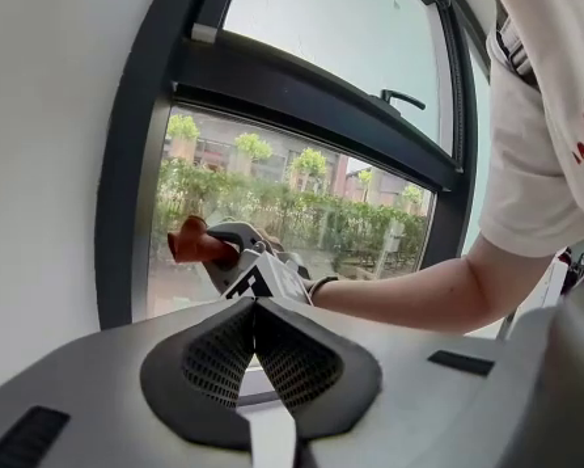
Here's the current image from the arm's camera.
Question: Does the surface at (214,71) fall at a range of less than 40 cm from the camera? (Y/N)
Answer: Y.

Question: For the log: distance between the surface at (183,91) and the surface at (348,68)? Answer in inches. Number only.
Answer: 14.0

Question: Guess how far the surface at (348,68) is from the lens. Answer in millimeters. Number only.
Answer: 348

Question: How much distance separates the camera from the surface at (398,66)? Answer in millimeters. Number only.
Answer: 425

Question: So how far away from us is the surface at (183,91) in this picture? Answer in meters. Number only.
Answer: 0.209

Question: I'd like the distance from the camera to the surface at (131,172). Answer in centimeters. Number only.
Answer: 14.3

